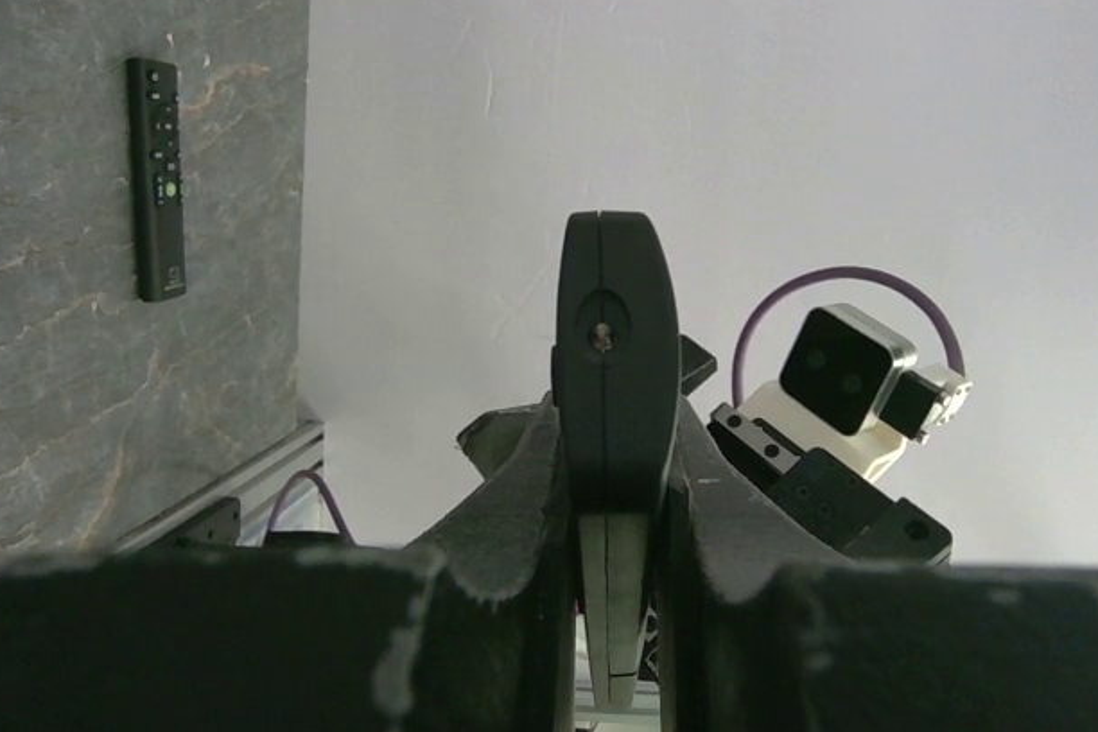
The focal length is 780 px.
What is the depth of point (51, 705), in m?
0.031
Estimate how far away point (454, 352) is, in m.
0.837
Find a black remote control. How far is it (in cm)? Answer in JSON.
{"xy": [151, 74], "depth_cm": 47.1}
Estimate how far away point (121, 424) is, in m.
0.485
